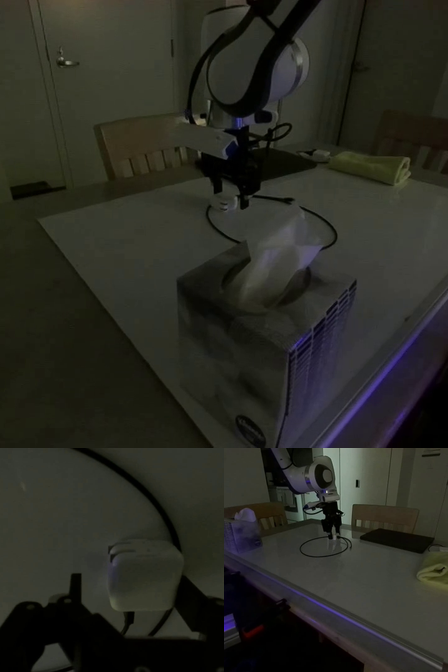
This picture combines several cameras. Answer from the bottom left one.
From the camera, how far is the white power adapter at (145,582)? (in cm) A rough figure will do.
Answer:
About 15 cm
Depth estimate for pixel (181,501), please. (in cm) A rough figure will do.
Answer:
About 16 cm
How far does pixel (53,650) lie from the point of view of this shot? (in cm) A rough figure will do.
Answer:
About 21 cm
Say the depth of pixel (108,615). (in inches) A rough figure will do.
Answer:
About 8 in
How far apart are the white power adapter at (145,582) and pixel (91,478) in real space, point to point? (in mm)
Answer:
About 75 mm
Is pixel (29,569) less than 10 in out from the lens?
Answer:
Yes
